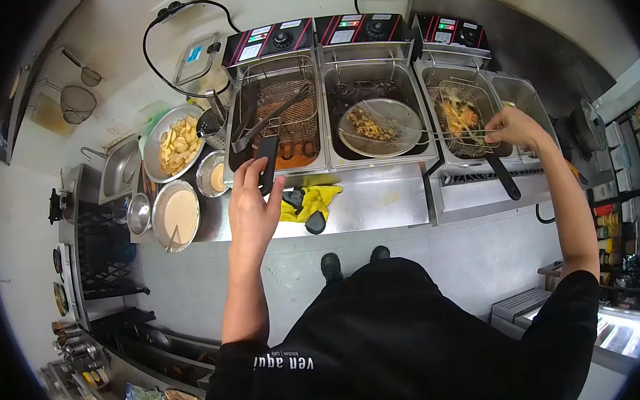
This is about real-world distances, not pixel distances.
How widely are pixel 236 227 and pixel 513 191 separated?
0.525 m

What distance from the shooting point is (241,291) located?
296 mm

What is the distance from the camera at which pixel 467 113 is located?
57.2 centimetres

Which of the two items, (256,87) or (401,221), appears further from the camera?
(401,221)

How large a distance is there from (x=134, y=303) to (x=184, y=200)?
6.692ft

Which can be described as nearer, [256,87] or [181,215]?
[256,87]

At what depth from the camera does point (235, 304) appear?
0.983 feet

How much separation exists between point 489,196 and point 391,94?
46.4 cm

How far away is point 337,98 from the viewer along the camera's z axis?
2.084 ft

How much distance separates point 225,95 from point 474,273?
69.12 inches

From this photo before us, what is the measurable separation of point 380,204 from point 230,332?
0.532m

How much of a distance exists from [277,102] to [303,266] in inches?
43.10

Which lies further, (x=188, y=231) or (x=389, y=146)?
(x=188, y=231)

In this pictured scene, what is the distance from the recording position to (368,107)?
1.929 ft

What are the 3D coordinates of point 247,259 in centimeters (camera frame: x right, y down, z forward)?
(-9.9, 8.1, 28.6)

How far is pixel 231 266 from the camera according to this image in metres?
0.294

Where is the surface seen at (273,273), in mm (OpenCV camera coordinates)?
(-321, 495, 1439)

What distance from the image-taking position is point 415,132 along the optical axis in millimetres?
509

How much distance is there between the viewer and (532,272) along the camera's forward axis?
1144 mm

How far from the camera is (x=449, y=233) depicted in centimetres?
131.7

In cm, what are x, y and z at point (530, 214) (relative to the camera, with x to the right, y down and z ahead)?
(164.0, 10.7, 115.9)
